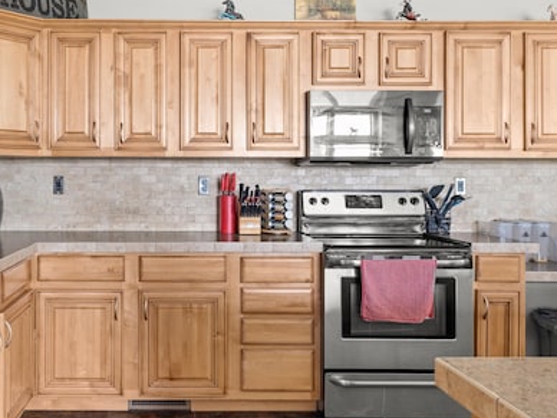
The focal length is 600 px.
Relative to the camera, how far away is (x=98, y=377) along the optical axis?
3.17 meters

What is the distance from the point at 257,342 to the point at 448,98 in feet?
5.86

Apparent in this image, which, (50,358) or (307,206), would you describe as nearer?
(50,358)

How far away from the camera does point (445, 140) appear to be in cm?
360

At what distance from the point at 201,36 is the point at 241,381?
1951 millimetres

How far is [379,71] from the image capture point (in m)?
3.55

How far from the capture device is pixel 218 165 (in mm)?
3780

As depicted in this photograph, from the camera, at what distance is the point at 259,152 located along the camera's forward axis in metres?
3.48

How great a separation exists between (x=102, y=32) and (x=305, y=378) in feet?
7.38

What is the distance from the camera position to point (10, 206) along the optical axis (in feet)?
11.9

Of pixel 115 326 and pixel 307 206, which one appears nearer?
pixel 115 326

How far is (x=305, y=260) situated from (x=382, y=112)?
976 mm

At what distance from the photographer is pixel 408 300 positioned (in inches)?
125

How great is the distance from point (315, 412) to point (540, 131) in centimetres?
208

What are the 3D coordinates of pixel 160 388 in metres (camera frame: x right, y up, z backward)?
(-0.64, -0.96, -3.20)

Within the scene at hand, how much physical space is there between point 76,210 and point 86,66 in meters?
0.91

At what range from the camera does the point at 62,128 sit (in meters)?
3.35

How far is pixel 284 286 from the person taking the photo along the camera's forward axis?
128 inches

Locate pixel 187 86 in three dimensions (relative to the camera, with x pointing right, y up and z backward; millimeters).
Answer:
(-530, 709, -3415)

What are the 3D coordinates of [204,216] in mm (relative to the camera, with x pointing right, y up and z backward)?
(-473, -45, -3780)

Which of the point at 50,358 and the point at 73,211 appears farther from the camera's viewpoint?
the point at 73,211
